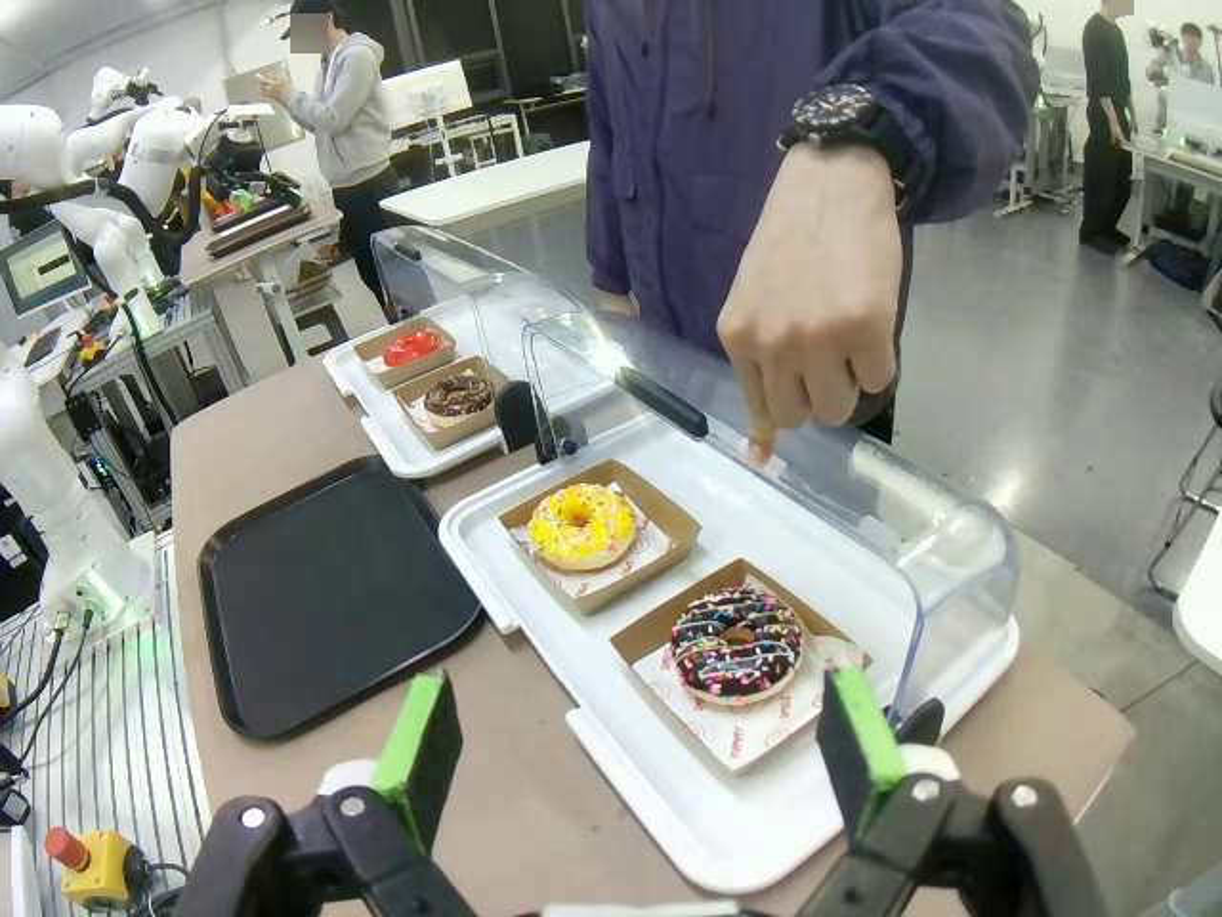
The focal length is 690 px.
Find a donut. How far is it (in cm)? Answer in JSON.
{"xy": [736, 640], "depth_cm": 46.4}
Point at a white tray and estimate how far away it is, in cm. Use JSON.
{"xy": [697, 810], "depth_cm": 39.9}
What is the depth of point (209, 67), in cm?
375.1
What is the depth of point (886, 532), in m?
0.338
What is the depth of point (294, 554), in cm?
67.4
